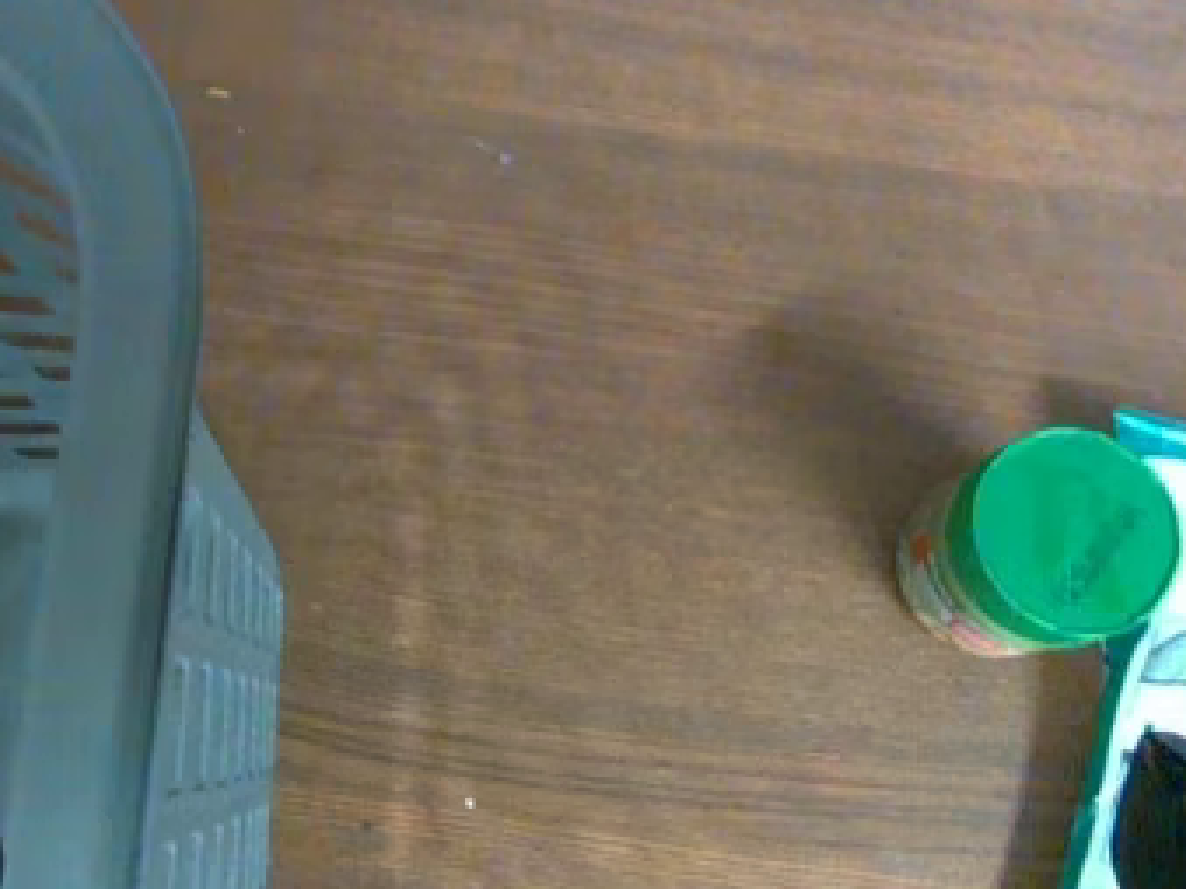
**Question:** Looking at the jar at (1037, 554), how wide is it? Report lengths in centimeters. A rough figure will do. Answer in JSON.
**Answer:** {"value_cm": 6}

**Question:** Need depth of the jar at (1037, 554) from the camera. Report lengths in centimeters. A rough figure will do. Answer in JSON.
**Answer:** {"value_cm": 35}

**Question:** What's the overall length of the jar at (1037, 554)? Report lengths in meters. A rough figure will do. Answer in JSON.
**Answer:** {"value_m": 0.10}

